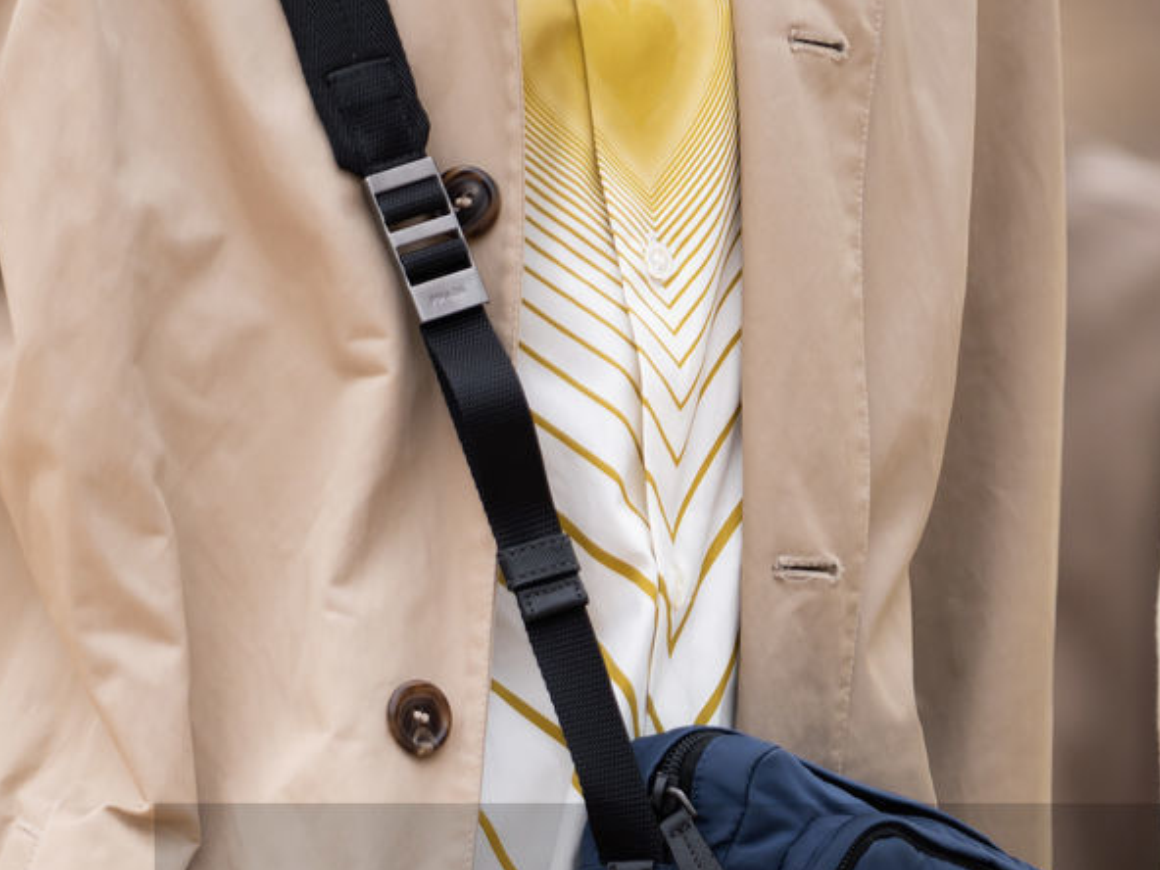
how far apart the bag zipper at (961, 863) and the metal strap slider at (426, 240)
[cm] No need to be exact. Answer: ~24 centimetres.
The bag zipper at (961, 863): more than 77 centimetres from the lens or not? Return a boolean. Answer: True
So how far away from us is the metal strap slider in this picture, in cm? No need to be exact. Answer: ~125 centimetres.
